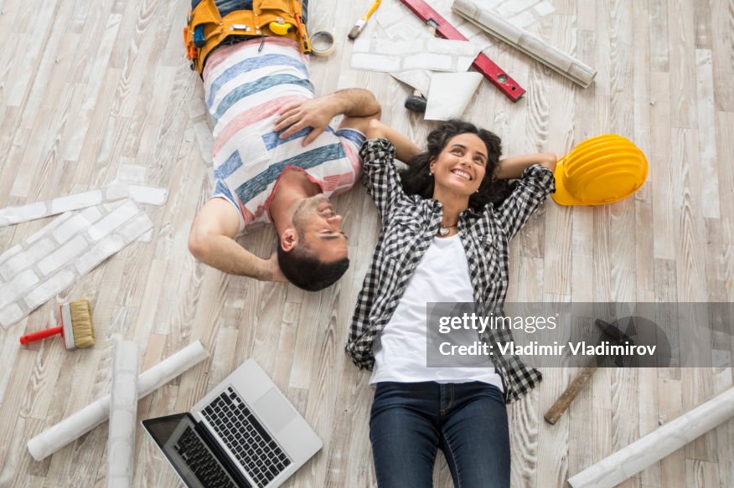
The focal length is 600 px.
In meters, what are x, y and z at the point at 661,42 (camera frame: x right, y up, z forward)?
(1.19, 0.82, 2.47)

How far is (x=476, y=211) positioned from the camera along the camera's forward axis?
6.90 ft

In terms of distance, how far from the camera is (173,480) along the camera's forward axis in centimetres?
190

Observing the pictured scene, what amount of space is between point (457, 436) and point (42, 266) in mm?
1563

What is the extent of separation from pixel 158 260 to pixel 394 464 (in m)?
1.10

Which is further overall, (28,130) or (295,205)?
(28,130)

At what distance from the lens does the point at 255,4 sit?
2183mm

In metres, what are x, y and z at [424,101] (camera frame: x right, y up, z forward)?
(0.22, 0.55, 2.33)

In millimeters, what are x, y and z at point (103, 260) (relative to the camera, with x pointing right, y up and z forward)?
(-961, -61, 2147)

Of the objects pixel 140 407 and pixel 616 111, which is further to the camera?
pixel 616 111

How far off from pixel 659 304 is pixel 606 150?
0.58 meters

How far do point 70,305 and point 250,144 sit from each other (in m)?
0.85

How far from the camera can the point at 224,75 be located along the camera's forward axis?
2.12 m

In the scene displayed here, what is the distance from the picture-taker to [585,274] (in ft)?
7.10

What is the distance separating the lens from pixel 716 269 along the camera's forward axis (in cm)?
218

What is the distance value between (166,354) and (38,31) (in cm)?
155

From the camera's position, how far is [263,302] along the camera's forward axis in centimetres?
212

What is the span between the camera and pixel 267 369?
2.03 meters

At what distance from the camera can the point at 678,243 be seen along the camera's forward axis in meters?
2.20

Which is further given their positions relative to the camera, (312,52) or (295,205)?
(312,52)

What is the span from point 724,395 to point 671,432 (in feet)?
0.75
